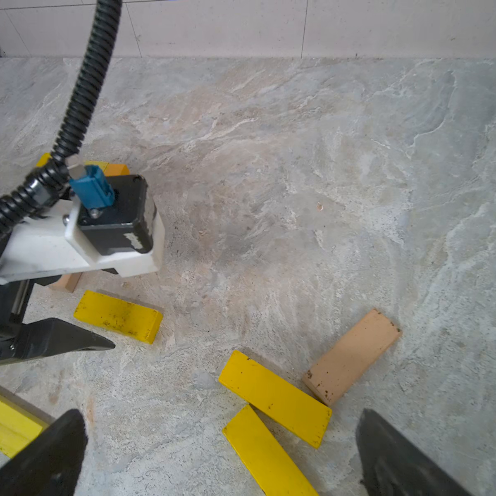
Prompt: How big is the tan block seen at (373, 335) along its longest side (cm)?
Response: 9.0 centimeters

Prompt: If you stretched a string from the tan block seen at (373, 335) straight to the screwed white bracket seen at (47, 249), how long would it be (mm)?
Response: 253 millimeters

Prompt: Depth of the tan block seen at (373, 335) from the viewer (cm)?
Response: 24.1 centimeters

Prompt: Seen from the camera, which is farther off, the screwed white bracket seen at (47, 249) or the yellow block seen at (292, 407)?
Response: The yellow block

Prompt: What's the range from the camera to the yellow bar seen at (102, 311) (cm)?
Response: 28.9 centimeters

